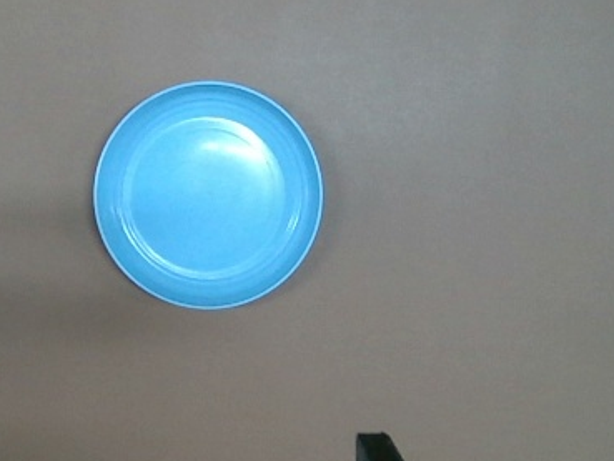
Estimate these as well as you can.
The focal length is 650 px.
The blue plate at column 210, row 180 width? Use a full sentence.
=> The breadth of the blue plate at column 210, row 180 is about 198 millimeters.
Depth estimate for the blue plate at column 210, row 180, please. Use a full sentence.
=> The blue plate at column 210, row 180 appears at a camera distance of 574 millimeters.
